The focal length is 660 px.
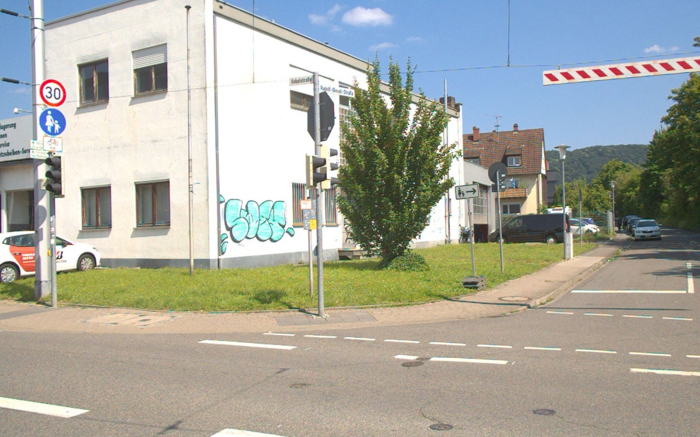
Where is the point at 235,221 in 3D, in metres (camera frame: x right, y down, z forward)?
(-3.78, 0.10, 21.85)

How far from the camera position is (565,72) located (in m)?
12.1

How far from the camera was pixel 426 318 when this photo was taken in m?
12.3

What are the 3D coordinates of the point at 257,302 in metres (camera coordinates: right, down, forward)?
(-1.87, 1.63, 13.41)

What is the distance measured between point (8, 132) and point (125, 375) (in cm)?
2162

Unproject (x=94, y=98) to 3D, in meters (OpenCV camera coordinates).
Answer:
(-10.06, -4.50, 26.33)

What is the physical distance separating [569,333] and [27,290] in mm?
13280

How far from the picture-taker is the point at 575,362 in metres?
8.18

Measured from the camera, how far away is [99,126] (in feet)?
77.0

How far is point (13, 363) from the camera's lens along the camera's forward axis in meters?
8.58

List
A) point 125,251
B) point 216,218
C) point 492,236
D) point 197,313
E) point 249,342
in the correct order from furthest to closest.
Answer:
point 492,236, point 125,251, point 216,218, point 197,313, point 249,342

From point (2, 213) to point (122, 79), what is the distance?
8209 mm

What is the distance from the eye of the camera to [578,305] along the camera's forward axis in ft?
45.1

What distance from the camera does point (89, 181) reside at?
2377cm

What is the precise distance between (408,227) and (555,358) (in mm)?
10928

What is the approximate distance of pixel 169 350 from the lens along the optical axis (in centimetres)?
935

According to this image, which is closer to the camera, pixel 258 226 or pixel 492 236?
pixel 258 226

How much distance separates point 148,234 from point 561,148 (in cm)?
1618

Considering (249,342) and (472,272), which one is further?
(472,272)

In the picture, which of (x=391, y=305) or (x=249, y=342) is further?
(x=391, y=305)

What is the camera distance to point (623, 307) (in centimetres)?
1315

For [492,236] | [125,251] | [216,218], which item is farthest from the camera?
[492,236]

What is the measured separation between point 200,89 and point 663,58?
14023mm
